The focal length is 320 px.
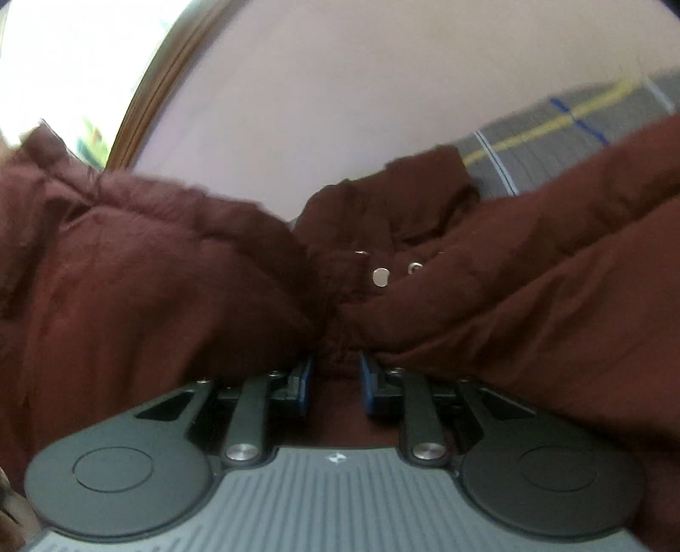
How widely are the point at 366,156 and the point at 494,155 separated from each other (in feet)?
0.690

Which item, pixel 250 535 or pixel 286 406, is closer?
pixel 250 535

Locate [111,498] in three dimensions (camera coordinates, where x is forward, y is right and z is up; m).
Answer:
(0.034, -0.040, -0.036)

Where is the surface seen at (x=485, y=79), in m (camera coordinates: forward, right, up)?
(0.296, 0.172, 0.257)

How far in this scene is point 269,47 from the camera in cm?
33.7

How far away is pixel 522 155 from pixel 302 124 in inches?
12.35

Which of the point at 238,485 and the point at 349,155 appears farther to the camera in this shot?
the point at 349,155

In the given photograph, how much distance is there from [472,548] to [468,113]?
425 millimetres

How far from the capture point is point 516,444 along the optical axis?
0.054 meters

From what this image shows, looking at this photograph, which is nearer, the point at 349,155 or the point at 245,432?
the point at 245,432

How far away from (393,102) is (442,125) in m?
0.071

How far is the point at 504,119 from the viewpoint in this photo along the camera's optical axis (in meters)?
0.296

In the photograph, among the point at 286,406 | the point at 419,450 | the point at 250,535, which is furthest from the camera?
the point at 286,406

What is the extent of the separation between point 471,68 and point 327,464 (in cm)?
41.5

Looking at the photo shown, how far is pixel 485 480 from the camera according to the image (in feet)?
0.150

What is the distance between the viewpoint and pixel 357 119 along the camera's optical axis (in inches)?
15.42

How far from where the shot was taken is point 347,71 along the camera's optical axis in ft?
1.124

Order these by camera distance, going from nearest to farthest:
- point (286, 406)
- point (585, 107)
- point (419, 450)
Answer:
point (419, 450) < point (286, 406) < point (585, 107)

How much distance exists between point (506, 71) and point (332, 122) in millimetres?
249

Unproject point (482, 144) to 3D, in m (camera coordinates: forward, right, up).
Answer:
(0.293, 0.148, 0.156)

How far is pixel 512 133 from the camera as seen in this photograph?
267mm

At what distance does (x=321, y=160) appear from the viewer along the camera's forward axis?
45.6cm

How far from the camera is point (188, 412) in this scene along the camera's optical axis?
0.066 metres
